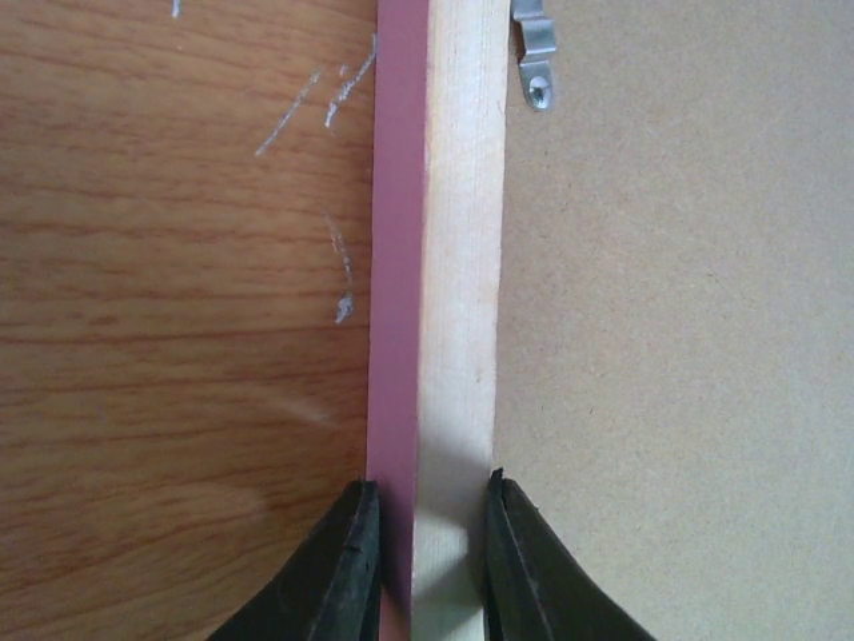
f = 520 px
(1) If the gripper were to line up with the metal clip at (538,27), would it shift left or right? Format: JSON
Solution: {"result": "right"}
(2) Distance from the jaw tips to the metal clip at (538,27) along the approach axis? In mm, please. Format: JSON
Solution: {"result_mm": 46}
